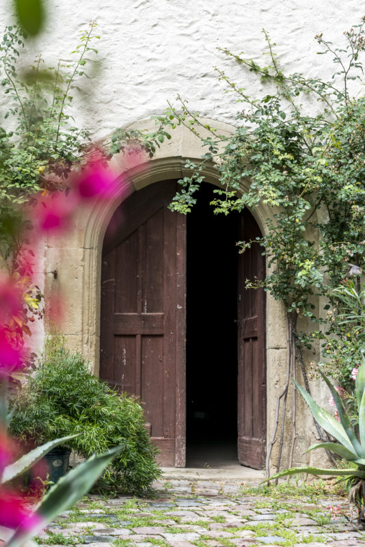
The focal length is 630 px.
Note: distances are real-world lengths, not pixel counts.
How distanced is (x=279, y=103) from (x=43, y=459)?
3.37 m

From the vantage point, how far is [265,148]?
16.5 feet

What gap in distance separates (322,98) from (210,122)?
0.95 m

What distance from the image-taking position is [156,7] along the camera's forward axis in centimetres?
546

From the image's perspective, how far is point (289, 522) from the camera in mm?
3238

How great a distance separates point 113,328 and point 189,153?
5.40 feet

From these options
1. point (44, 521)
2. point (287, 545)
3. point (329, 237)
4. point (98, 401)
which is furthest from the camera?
point (329, 237)

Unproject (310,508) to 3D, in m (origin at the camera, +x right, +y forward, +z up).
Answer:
(0.76, 3.72, -1.39)

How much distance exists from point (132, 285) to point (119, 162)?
1082 mm

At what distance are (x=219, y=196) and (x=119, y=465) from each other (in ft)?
10.7

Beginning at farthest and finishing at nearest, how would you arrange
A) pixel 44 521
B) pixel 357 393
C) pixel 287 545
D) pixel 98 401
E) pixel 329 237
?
pixel 329 237, pixel 98 401, pixel 357 393, pixel 287 545, pixel 44 521

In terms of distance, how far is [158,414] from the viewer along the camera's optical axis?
546cm

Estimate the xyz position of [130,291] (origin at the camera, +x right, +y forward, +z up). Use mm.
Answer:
(-456, 5551, -160)

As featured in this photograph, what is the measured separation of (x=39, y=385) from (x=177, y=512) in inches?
50.7

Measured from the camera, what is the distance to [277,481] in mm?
4727

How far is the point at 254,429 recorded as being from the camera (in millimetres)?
5504

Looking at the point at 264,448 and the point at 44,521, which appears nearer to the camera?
the point at 44,521

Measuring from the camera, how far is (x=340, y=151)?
4945 mm

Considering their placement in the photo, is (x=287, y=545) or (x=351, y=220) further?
(x=351, y=220)

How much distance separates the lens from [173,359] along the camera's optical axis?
18.0ft

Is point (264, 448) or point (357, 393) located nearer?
point (357, 393)

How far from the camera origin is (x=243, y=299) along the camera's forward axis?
5.90 metres

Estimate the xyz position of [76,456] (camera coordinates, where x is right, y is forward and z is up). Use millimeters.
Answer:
(-824, 4902, -1427)
